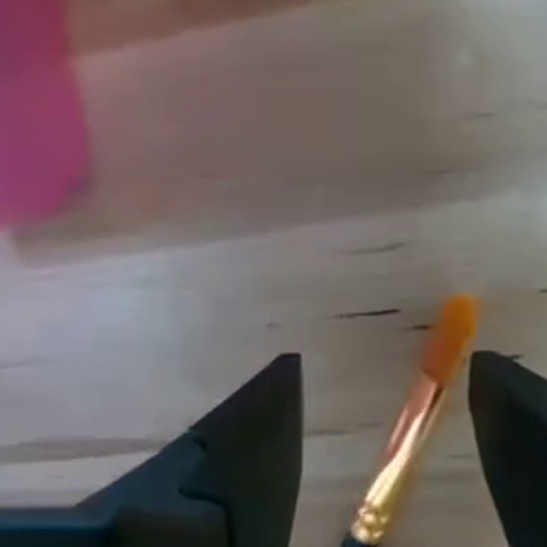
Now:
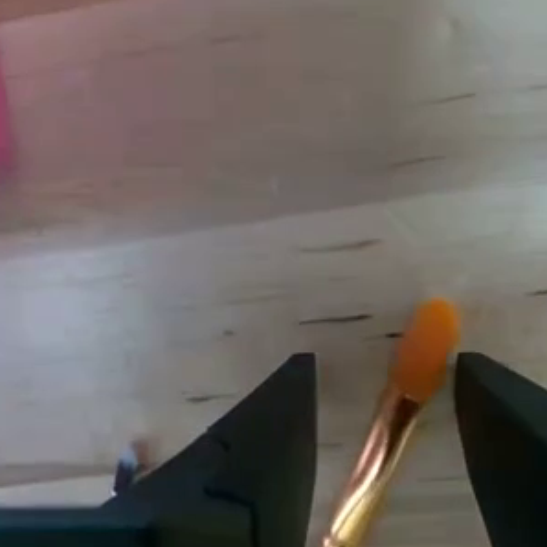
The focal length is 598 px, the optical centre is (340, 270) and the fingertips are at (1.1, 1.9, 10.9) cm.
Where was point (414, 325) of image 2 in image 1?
[439, 318]
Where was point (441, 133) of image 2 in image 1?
[464, 147]
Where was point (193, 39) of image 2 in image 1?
[243, 68]
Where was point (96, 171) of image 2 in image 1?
[160, 184]
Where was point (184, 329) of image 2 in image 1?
[232, 322]
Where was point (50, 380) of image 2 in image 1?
[120, 368]
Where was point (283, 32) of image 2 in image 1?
[320, 61]
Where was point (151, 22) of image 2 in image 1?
[207, 54]
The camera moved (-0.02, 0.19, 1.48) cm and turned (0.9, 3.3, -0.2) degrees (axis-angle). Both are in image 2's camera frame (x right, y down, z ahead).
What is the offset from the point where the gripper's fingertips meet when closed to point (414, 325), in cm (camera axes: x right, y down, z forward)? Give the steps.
Same point in image 1: (439, 318)
Lens distortion: small
Without the rotation = (439, 318) rotated by (-0.9, -3.3, 0.2) degrees = (404, 327)
Shift in x = 404 - 414 = -10 px
Pixels from centre = 404 - 340 = 64 px
Depth = (focal length * move right - pixels from centre * move ahead) / shift = (598 * (-0.02) - 64 * 1.48) / (-10) = (-11.96 - 94.72) / (-10) = -106.68 / (-10) = 10.7 cm
Right of the camera = (x - centre x) * depth / focal length = (414 - 340) * 10.7 / 598 = 1.3 cm
Down from the camera = (y - centre y) * depth / focal length = (325 - 270) * 10.7 / 598 = 1.0 cm
Offset = (right, down, depth) - fingertips = (1.3, 1.0, 10.7) - (1.1, 1.9, 10.9) = (0.2, -0.9, -0.2) cm
Would the fingertips close on that exact spot? yes
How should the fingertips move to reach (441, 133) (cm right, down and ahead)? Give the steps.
Same point in image 1: (464, 147)
Lens distortion: small
Without the rotation = (464, 147) rotated by (-0.9, -3.3, 0.2) degrees = (429, 158)
Shift in y = 158 - 133 = 25 px
Pixels from centre = 158 - 270 = -112 px
Depth = (focal length * move down - pixels from centre * move ahead) / shift = (598 * 0.19 - (-112) * 1.48) / 25 = (113.62 - (-165.76)) / 25 = 279.38 / 25 = 11.2 cm
Right of the camera = (x - centre x) * depth / focal length = (441 - 340) * 11.2 / 598 = 1.9 cm
Down from the camera = (y - centre y) * depth / focal length = (133 - 270) * 11.2 / 598 = -2.6 cm
Offset = (right, down, depth) - fingertips = (1.9, -2.6, 11.2) - (1.1, 1.9, 10.9) = (0.8, -4.5, 0.3) cm
Would the fingertips close on that exact spot? no
